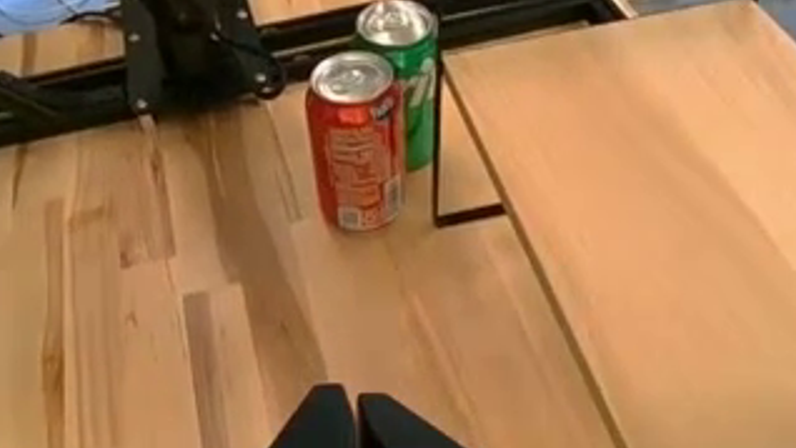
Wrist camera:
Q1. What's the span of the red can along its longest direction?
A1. Approximately 12.7 cm.

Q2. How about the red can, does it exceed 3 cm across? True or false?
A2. True.

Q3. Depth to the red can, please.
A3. 52.5 cm or so.

